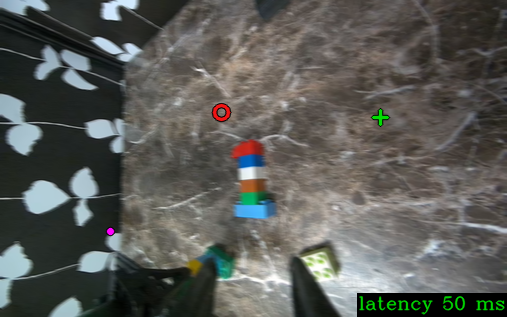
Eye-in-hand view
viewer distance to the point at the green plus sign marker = 22 cm
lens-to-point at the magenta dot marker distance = 70 cm
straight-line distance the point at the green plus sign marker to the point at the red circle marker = 28 cm
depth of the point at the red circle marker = 39 cm
